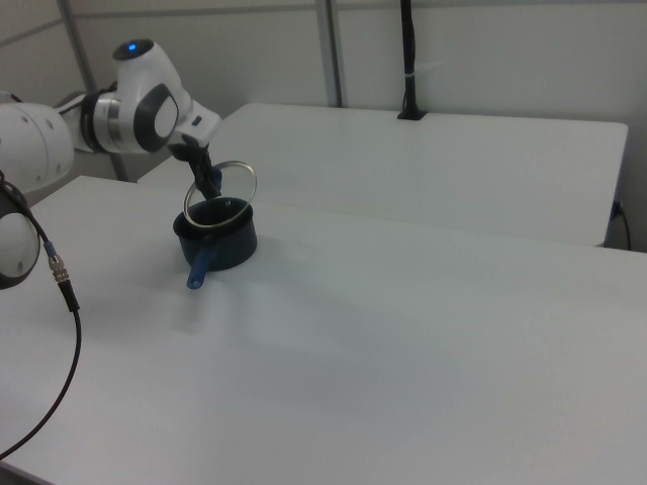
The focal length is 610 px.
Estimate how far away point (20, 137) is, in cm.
71.7
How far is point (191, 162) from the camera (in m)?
1.151
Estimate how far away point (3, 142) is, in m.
0.696
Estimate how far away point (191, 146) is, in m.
1.123
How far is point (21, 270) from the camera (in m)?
0.654
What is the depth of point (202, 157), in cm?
117.7
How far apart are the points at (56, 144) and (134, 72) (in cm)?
25.1
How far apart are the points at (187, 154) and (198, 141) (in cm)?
7.5
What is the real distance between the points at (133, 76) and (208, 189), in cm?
29.0
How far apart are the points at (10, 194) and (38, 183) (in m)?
0.106
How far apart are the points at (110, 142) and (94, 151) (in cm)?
5.7
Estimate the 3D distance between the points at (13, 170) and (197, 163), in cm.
46.9
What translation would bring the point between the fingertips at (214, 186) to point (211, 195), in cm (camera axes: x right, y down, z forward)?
0.1, 2.2, -3.9
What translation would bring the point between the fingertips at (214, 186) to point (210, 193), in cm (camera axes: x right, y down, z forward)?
0.0, 1.8, -4.4
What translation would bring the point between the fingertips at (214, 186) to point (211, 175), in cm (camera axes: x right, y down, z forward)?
0.7, -1.5, -7.1
